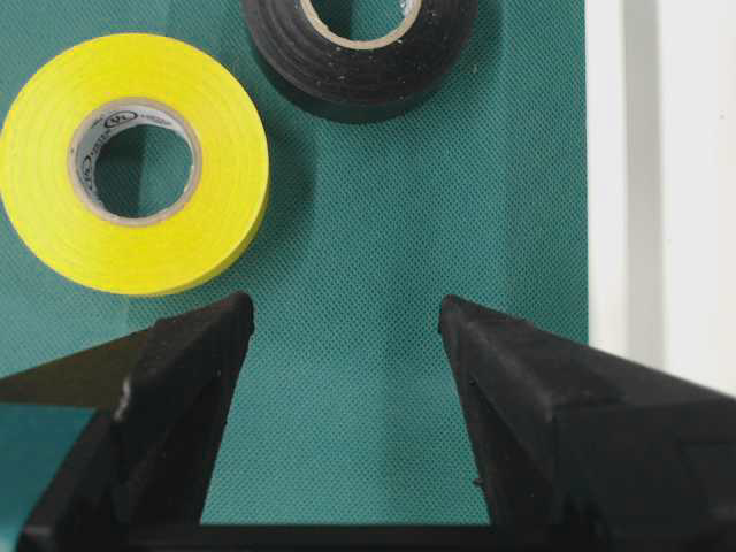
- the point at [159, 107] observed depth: 8 inches.
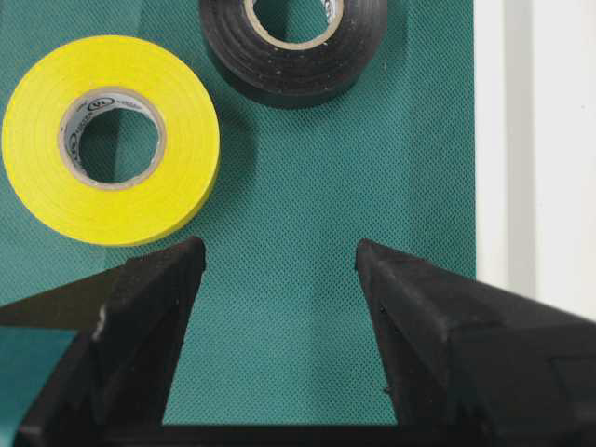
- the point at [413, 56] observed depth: 10 inches.
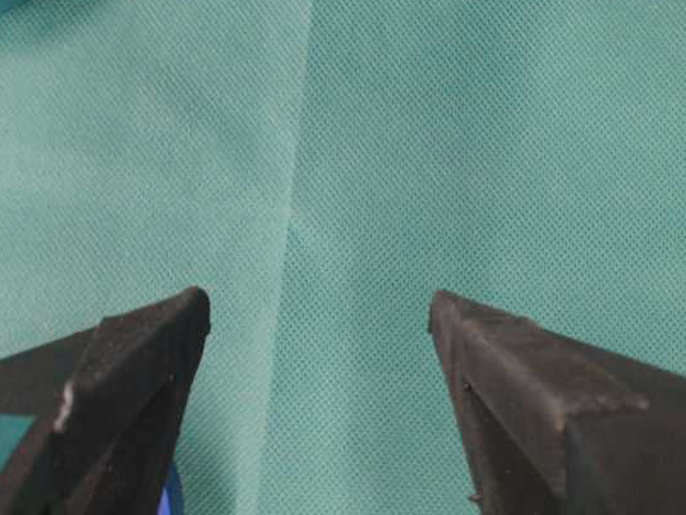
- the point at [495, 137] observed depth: 9 inches.
